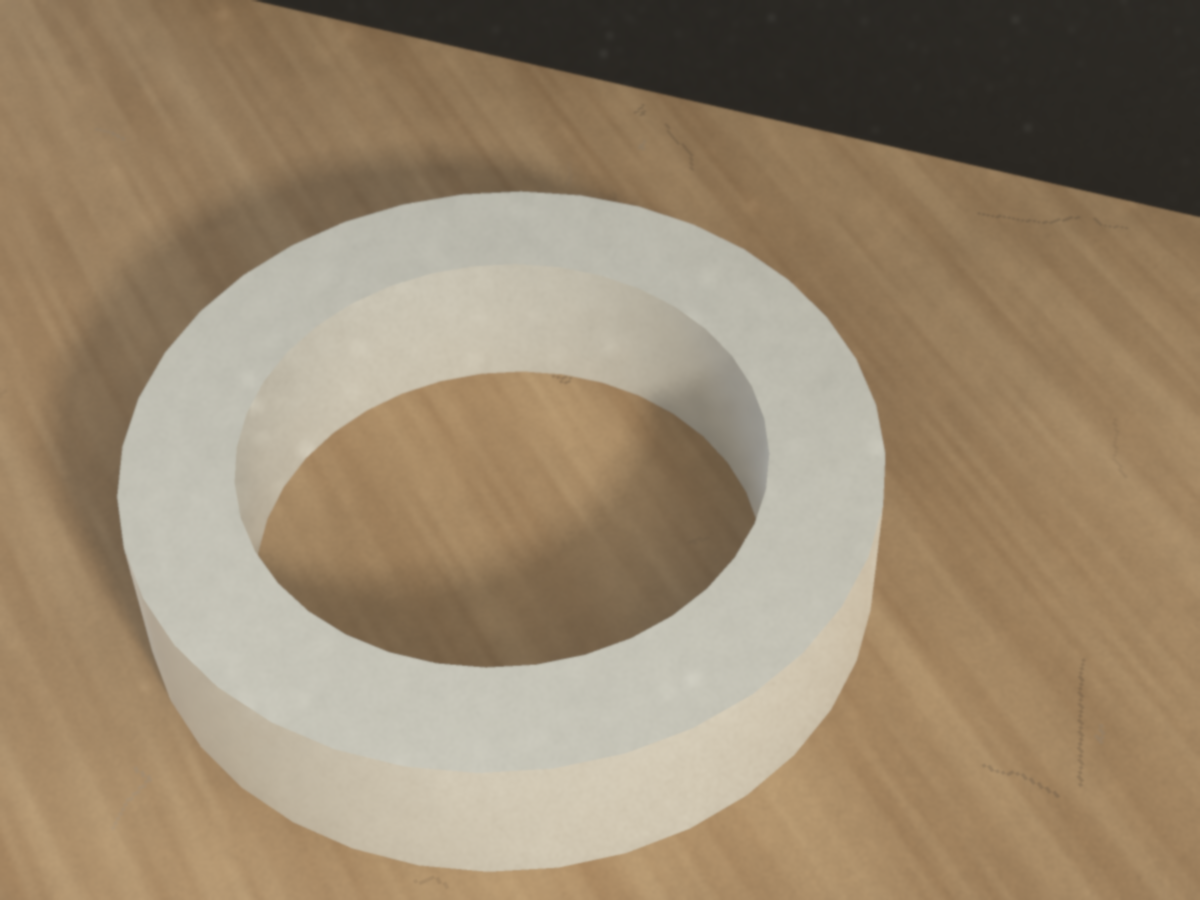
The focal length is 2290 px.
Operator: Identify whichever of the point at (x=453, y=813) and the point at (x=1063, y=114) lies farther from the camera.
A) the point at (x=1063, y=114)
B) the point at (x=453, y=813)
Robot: A) the point at (x=1063, y=114)
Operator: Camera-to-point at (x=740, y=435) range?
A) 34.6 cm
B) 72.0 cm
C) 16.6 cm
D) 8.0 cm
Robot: A) 34.6 cm
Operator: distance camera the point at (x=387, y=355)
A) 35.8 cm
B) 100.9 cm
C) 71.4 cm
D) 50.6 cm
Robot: A) 35.8 cm
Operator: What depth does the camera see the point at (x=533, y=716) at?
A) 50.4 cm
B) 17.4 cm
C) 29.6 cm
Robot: C) 29.6 cm
